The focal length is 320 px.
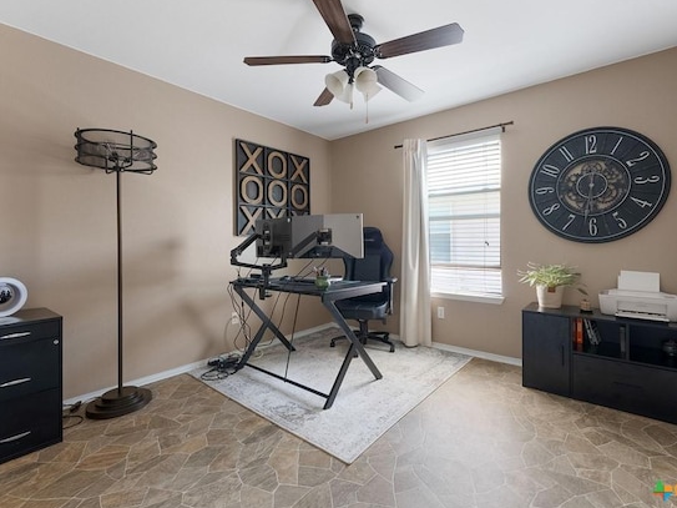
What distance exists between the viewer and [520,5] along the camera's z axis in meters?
1.86

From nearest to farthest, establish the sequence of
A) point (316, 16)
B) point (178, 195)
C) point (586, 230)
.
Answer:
point (316, 16), point (586, 230), point (178, 195)

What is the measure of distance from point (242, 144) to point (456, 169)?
7.40 ft

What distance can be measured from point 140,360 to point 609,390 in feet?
11.6

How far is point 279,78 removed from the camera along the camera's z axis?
2776mm

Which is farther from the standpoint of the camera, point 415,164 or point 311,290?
point 415,164

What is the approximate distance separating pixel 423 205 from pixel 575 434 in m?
2.29

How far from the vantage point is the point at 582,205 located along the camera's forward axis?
252 centimetres

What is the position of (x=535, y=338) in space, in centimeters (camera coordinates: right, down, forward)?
(154, 66, 242)

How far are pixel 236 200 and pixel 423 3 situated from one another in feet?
7.73

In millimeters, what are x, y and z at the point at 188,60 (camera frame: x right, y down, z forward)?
(-1146, -1496, 2566)

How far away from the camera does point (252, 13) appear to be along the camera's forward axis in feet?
6.63

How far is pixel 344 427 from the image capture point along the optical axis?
2.03 meters

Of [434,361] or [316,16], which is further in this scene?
[434,361]

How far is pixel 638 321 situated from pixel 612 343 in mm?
403

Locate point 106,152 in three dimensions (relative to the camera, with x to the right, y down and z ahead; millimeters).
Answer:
(-1613, -708, 2369)

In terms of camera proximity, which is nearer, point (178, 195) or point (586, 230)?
point (586, 230)

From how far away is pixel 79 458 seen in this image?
1.88m

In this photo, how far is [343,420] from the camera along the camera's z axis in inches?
83.1

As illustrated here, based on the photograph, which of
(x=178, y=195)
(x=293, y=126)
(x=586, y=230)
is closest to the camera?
(x=586, y=230)

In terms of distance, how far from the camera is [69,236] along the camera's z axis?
244cm

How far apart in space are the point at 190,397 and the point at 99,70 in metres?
2.56

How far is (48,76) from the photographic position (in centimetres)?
234
